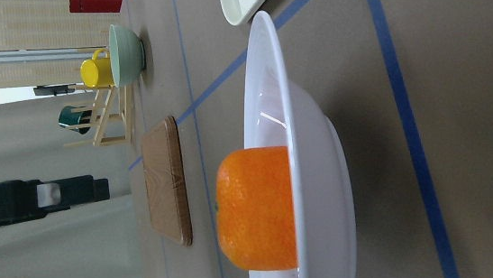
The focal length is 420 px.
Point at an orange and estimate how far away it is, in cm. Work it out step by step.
Location: (257, 232)
Endpoints: (249, 149), (259, 269)
Size in pixels = sqrt((259 - 249)**2 + (269 - 149)**2) = 120 px
Actual size ~ 5.8 cm
Distance = focal length * actual size / size in pixels = 420 * 5.8 / 120 = 20.3 cm
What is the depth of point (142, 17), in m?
0.85
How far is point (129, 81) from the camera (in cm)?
88.3
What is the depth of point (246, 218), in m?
0.20
